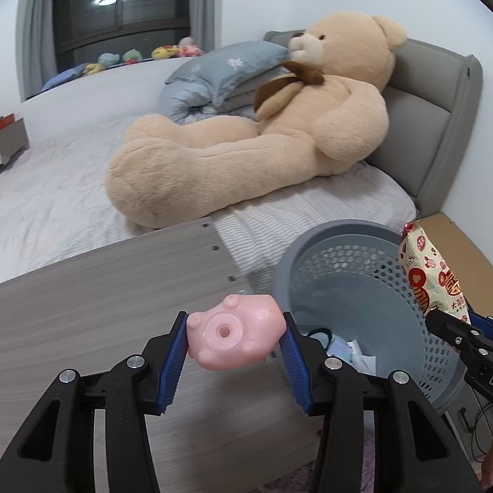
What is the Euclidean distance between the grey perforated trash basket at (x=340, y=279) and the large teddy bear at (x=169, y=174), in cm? 32.0 centimeters.
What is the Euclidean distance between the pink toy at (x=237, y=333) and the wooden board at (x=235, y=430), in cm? 11.5 centimeters.
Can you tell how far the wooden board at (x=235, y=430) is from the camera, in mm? 150 millimeters.
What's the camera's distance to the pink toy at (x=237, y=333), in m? 0.099 meters.
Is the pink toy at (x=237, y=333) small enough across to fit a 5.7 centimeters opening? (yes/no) Yes.
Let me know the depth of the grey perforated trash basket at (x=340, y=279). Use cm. 34.8 centimeters.
